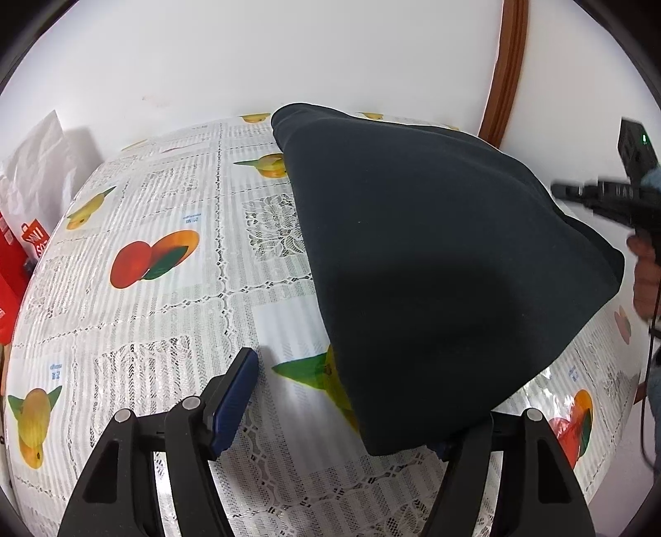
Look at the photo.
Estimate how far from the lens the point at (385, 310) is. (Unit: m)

0.094 m

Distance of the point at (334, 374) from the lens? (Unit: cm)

11.7 cm

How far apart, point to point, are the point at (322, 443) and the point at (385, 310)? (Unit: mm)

64 mm

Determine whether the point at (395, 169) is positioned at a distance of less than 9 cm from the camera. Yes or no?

No

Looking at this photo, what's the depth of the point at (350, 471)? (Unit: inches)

3.5 in

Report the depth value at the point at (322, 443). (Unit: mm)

96 mm

